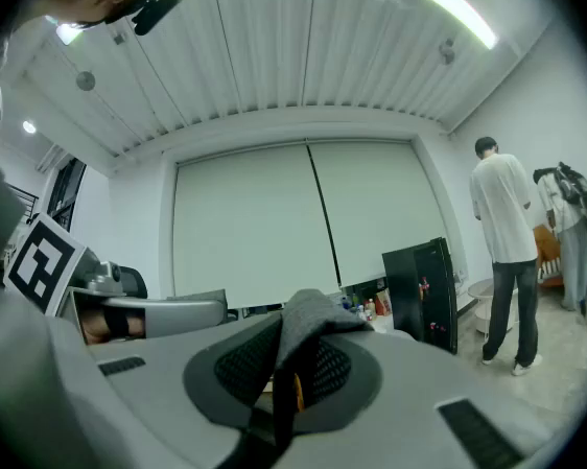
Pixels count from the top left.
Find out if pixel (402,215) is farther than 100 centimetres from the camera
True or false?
true
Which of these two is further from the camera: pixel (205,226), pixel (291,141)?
pixel (291,141)
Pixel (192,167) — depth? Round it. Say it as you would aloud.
one hundred seventy-two centimetres
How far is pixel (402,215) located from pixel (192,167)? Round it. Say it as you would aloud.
two hundred sixty-eight centimetres
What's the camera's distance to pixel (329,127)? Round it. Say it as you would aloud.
one hundred seventy-three centimetres
